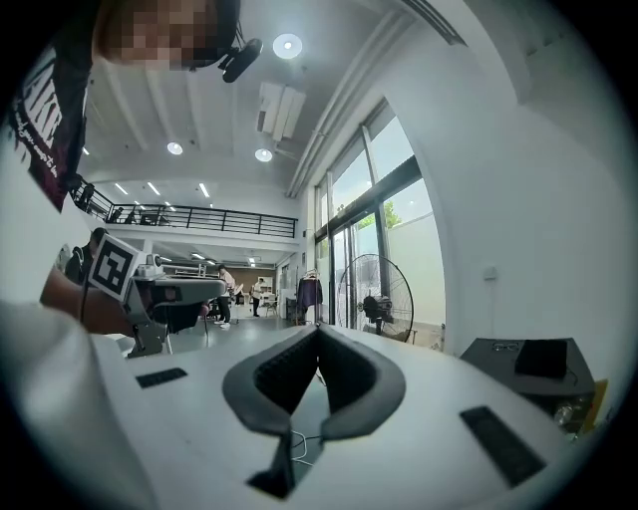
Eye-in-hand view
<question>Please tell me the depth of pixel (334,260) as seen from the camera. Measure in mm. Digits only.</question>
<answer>3339</answer>
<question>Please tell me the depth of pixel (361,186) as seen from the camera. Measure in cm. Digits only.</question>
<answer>262.4</answer>
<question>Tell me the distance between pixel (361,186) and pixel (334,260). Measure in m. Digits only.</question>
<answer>1.647</answer>
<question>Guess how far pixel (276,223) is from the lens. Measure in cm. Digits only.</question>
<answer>492.0</answer>
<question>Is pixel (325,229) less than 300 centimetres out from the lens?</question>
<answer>No.</answer>
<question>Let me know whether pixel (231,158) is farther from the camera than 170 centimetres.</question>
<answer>Yes.</answer>
